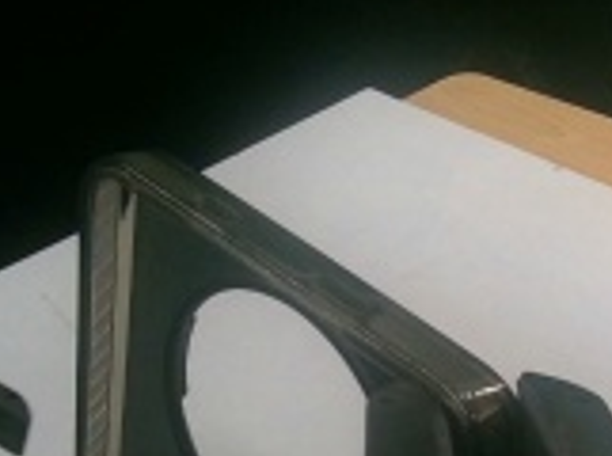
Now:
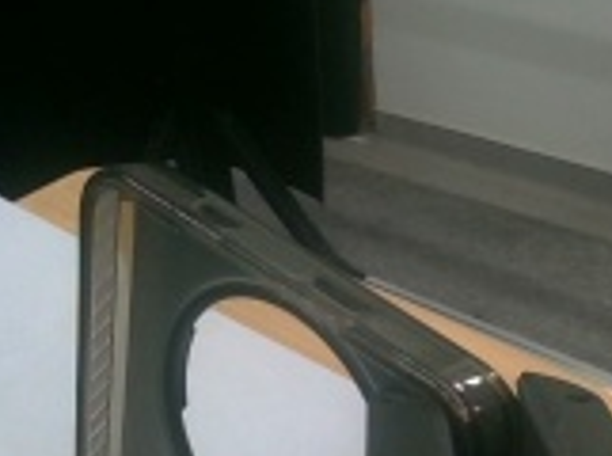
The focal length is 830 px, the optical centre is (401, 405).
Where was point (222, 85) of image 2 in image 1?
[521, 25]
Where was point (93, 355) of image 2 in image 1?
moved
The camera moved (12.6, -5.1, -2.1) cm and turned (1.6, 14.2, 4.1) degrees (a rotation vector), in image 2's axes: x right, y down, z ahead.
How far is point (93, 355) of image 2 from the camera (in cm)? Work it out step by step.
Match in image 1: it moved, so can't triangulate
Depth by eye ≈ 14.5 cm
